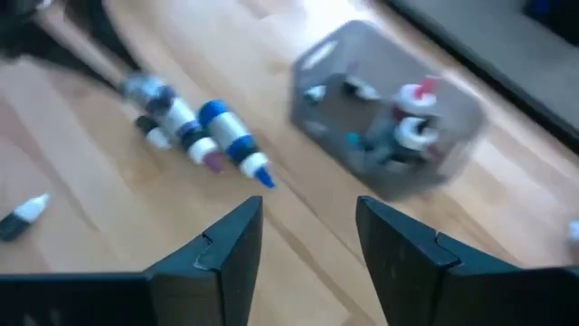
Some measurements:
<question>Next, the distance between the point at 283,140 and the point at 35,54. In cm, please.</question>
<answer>24.2 centimetres.</answer>
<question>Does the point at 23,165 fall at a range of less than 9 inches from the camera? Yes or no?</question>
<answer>No.</answer>
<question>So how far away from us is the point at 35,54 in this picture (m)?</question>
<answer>0.165 metres.</answer>
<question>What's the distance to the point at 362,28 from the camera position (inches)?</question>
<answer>14.1 inches.</answer>
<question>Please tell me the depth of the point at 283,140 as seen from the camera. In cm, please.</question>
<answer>36.1 centimetres.</answer>
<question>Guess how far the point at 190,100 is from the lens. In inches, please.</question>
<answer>14.4 inches.</answer>
